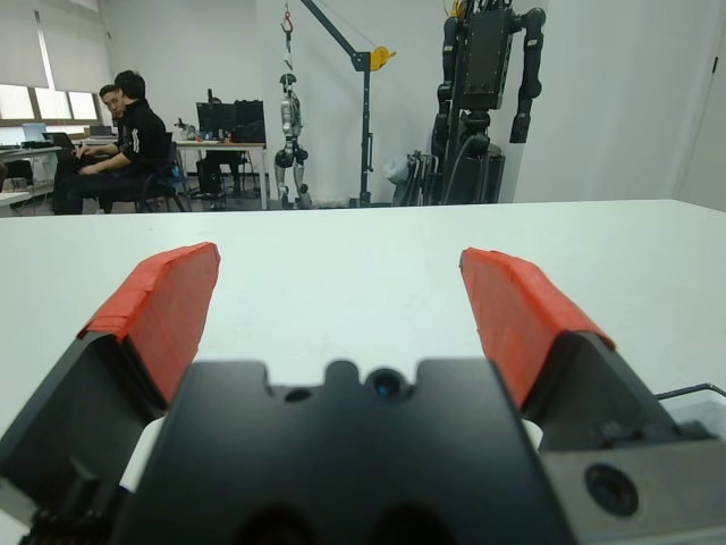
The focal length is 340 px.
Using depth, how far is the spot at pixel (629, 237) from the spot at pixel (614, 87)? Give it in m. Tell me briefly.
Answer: About 2.84 m.
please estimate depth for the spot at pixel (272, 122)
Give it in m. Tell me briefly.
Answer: Approximately 2.88 m.
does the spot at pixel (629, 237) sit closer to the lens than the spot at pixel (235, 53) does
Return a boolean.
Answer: true
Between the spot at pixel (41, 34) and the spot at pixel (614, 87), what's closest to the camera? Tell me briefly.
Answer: That would be the spot at pixel (614, 87).
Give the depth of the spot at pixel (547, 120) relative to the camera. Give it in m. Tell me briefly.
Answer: 2.57 m.
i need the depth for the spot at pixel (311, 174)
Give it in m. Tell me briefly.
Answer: About 3.14 m from the camera.
